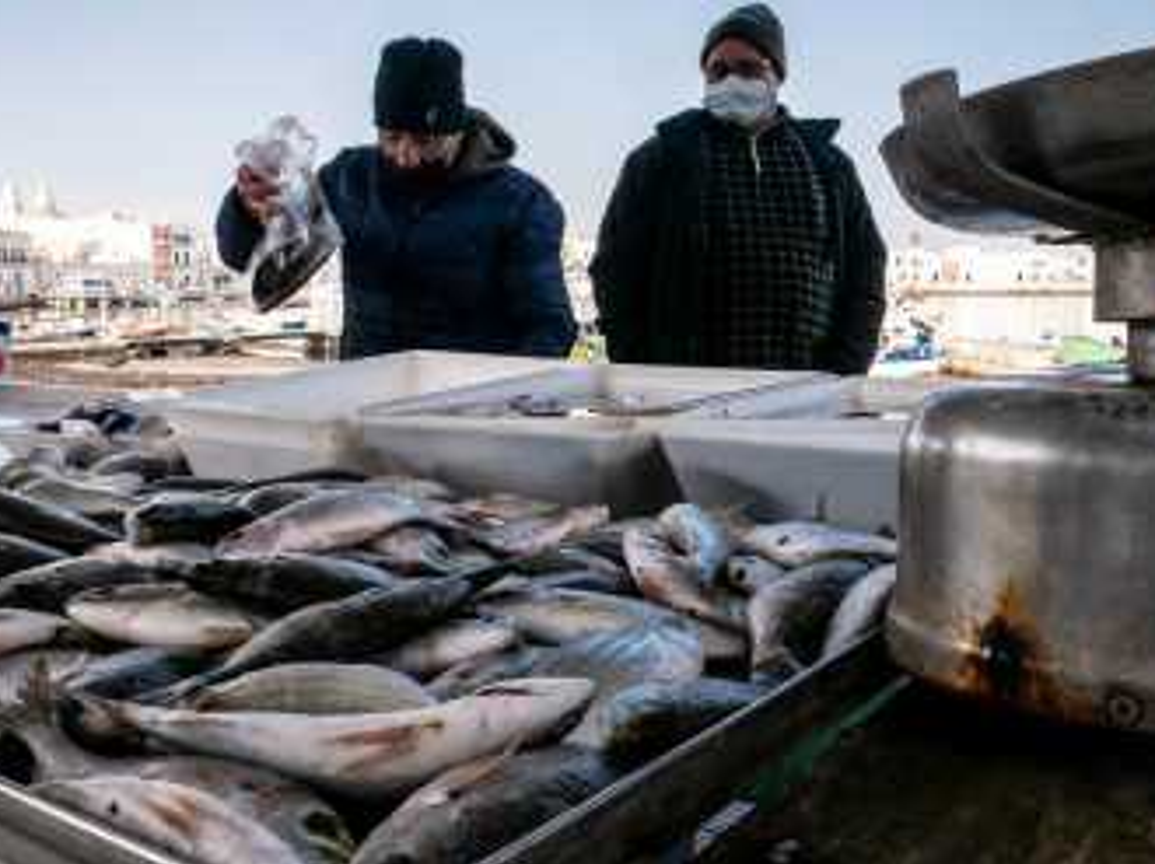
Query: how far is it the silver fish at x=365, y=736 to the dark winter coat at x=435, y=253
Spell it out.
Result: one hundred sixty-one centimetres
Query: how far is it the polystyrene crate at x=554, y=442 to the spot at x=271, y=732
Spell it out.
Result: fifty-seven centimetres
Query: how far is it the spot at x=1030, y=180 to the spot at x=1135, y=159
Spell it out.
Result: seven centimetres
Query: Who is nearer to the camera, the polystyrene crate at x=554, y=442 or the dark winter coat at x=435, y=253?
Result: the polystyrene crate
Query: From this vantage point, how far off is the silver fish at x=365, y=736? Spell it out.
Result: one hundred fourteen centimetres
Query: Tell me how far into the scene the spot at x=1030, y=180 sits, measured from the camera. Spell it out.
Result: one hundred thirteen centimetres
